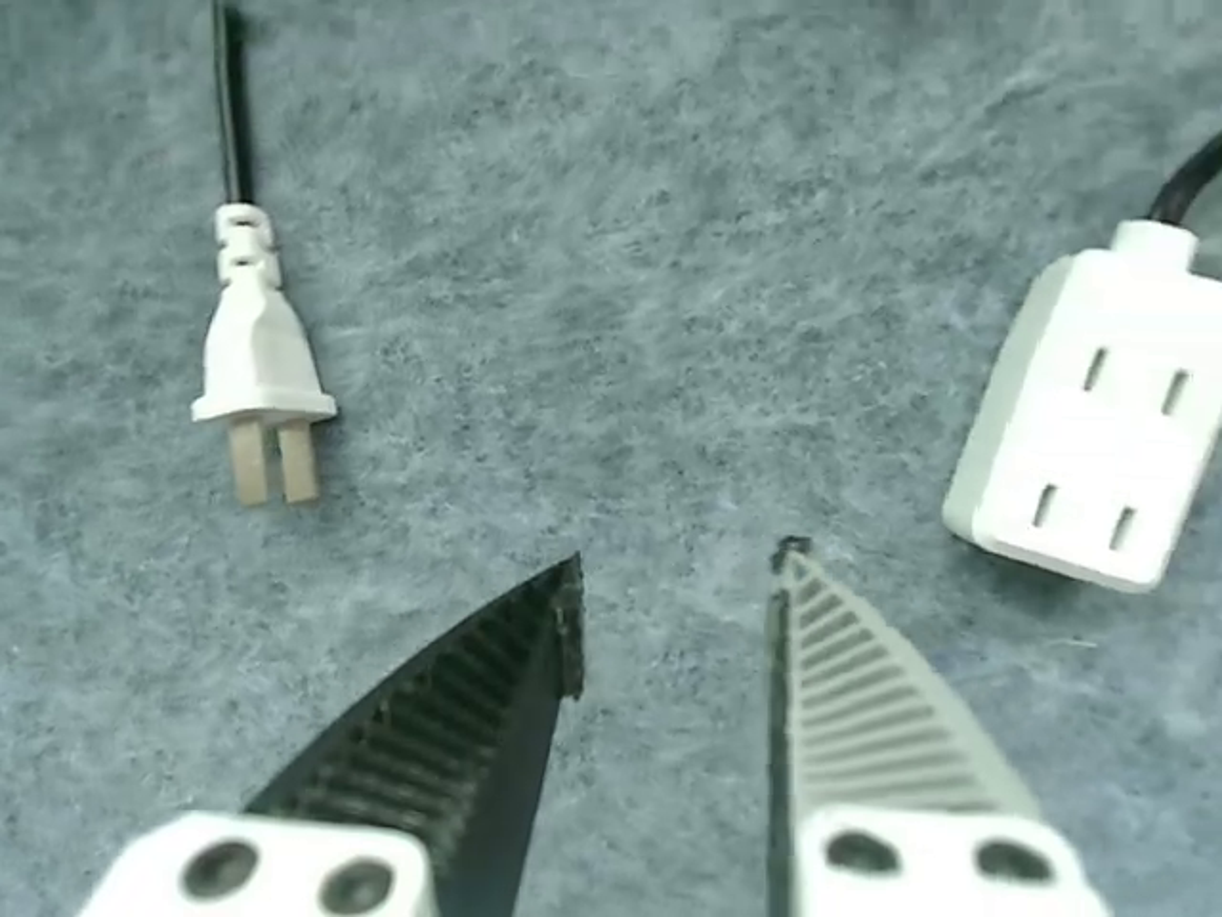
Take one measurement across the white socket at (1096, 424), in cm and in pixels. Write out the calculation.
Actual span ~ 5.6 cm
Endpoints: (1042, 567), (1173, 224)
Span in the image = sqrt((1173 - 1042)**2 + (567 - 224)**2) = 367 px
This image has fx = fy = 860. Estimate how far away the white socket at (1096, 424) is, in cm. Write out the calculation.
Depth = focal length * actual span / span in the image = 860 * 5.6 / 367 = 13.1 cm
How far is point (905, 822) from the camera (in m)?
0.08
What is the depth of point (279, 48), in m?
0.16
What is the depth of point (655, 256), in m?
0.15
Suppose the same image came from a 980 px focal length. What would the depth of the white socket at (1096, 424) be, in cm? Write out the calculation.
Depth = focal length * actual span / span in the image = 980 * 5.6 / 367 = 15.0 cm
